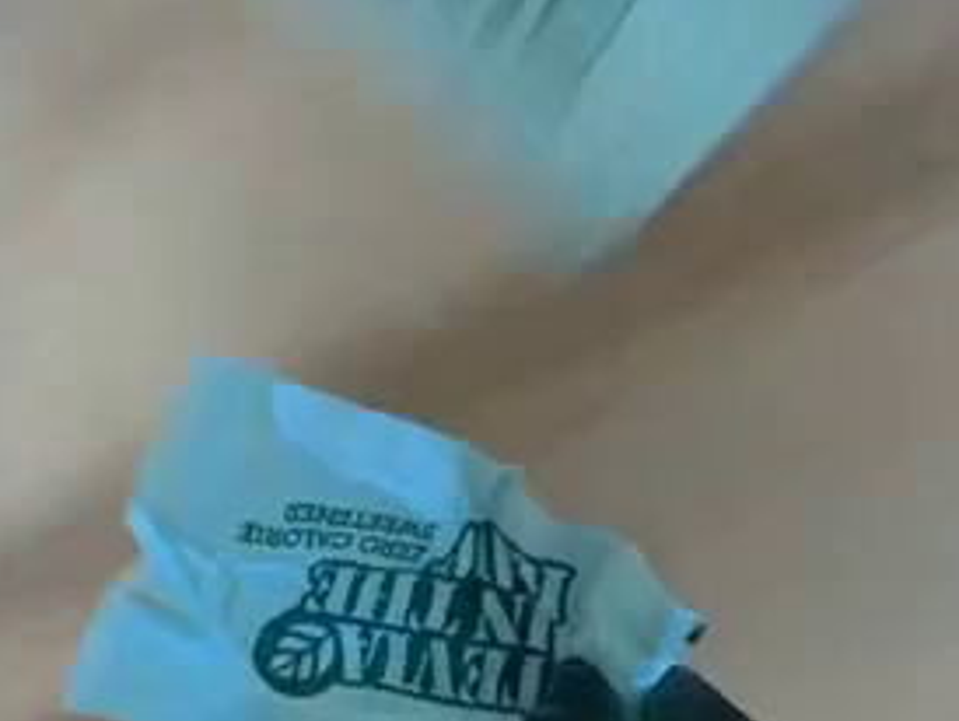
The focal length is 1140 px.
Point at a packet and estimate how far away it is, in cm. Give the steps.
Position in the image: (348, 614)
Edges: (132, 526), (632, 697)
Apparent size = sqrt((632 - 132)^2 + (697 - 526)^2) = 528 px
Physical size ≈ 5.1 cm
Depth = focal length * physical size / apparent size = 1140 * 5.1 / 528 = 11.0 cm
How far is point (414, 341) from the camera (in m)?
0.101
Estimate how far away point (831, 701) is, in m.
0.109
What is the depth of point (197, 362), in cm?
10.5
